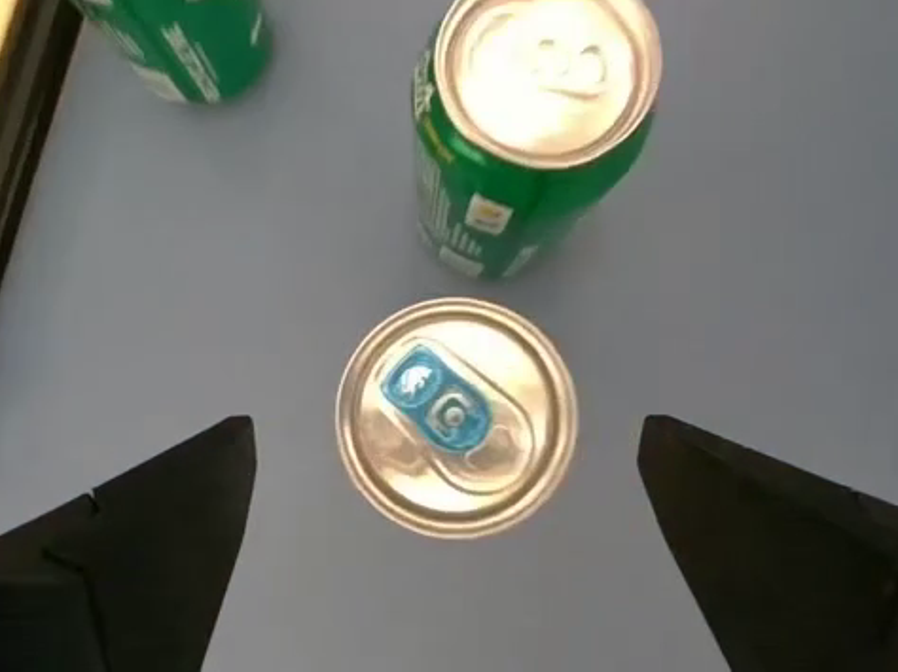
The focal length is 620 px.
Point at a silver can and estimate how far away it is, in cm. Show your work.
Location: (455, 400)
Endpoints: (456, 300), (456, 536)
Size in pixels = 536 − 300 = 236 px
Physical size ≈ 5.3 cm
Depth = focal length × physical size / size in pixels = 620 × 5.3 / 236 = 13.9 cm
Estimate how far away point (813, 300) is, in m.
0.272
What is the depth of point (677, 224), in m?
0.277
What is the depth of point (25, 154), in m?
0.271
